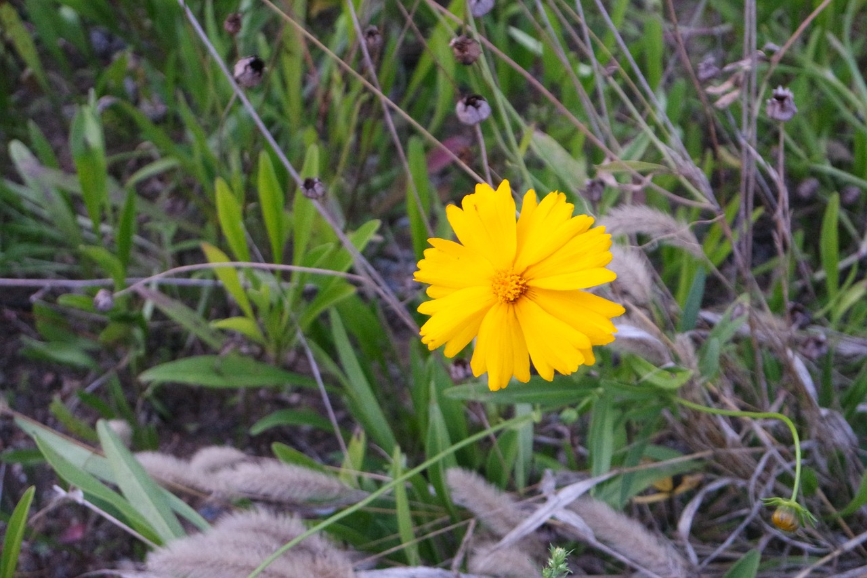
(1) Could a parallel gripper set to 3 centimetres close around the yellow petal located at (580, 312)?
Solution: Yes
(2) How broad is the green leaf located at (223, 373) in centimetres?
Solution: The green leaf located at (223, 373): about 1.1 centimetres.
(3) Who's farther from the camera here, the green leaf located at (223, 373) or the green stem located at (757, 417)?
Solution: The green leaf lies farther out.
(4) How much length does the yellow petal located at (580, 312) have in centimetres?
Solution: close to 2.3 centimetres
